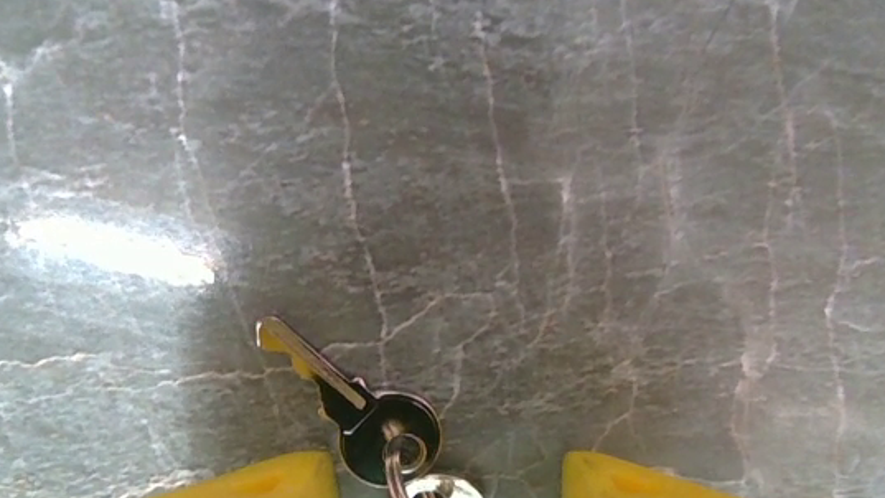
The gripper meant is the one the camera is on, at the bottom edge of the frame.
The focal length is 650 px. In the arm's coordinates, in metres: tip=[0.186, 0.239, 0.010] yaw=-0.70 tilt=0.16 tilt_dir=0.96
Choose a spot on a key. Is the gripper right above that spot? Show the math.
Key: at (343, 396)
Going straight down, the gripper lands at: (447, 479)
Error right in the image ≈ -0.014 m
Error up in the image ≈ 0.016 m
Image right, in the arm's axes = (cos(yaw), sin(yaw)) = (cos(-0.70), sin(-0.70)) = (0.765, -0.644)
Image up, in the arm's axes = (-sin(yaw), cos(yaw)) = (0.644, 0.765)
Move = error right × image right + error up × image up = -0.014 × (0.765, -0.644) + 0.016 × (0.644, 0.765) = (0.000, 0.021) m
Goal = tip + move = (0.186, 0.239) + (0.000, 0.021) = (0.186, 0.260) m
Length of the move = √(0.000² + 0.021²) = 0.021 m
Lined up (within 0.02 m)? 0.021 ≥ 0.02, so no
